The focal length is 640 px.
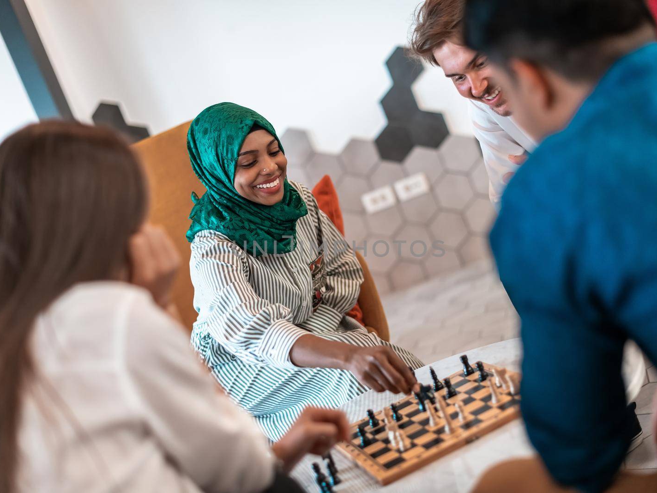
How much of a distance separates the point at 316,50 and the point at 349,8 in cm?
28

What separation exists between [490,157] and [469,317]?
107 centimetres

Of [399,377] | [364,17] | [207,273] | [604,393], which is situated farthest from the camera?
[364,17]

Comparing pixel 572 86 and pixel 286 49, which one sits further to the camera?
pixel 286 49

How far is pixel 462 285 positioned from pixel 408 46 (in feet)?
4.24

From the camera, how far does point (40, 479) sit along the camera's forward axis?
0.68m

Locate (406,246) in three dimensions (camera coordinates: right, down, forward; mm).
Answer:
(443, -3, 3676)

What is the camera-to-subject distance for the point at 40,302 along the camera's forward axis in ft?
2.30

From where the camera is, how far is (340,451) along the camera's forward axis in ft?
4.19

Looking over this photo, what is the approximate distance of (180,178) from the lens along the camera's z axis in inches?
92.9

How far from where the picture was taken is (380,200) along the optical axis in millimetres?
3623

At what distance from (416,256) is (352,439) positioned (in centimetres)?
244

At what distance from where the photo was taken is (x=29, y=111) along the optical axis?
3249mm

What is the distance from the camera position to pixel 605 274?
67 cm

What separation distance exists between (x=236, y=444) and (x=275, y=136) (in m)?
1.33

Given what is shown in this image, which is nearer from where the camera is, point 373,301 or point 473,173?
point 373,301

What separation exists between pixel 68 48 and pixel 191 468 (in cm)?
322

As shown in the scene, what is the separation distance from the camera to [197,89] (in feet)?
11.5

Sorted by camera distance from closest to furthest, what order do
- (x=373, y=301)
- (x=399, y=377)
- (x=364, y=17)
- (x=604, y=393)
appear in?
(x=604, y=393)
(x=399, y=377)
(x=373, y=301)
(x=364, y=17)

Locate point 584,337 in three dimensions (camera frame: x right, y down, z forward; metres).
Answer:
(0.28, 0.10, 0.71)

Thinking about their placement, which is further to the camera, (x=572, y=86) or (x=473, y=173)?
(x=473, y=173)

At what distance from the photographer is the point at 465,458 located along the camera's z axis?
1107 mm

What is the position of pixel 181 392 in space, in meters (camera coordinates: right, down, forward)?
(-0.16, 0.16, 0.71)
